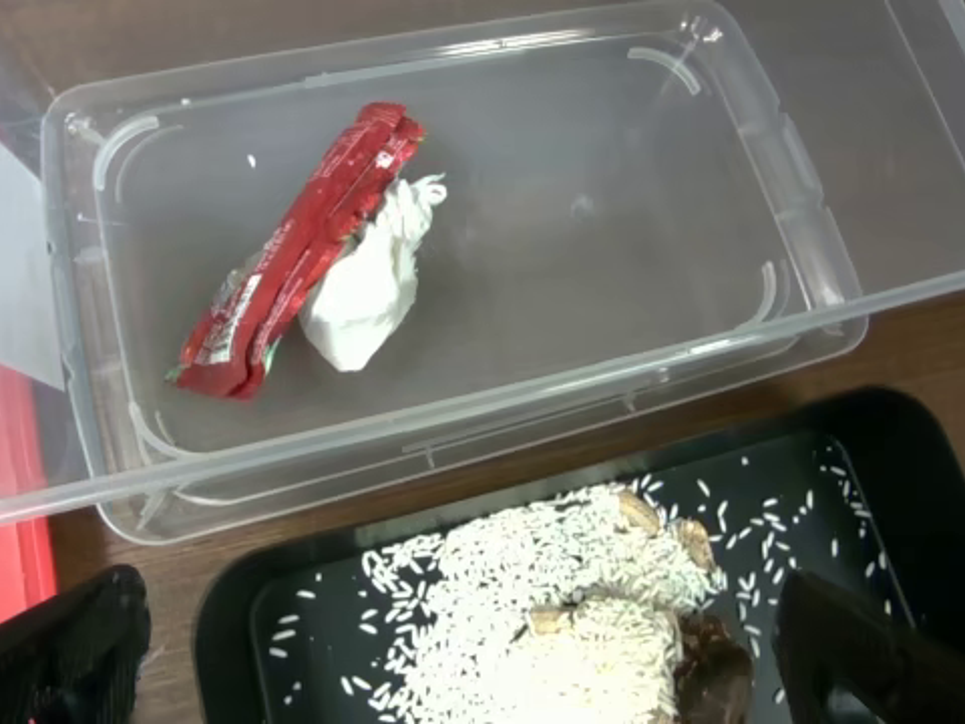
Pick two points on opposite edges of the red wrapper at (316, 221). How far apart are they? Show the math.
Physical size ~ 12.8 cm
Edge pixels: (203, 392), (395, 104)
Size in the image = sqrt((395 - 203)**2 + (392 - 104)**2) = 346 px
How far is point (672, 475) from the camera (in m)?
0.257
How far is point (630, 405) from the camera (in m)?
0.261
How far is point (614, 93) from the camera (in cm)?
30.2
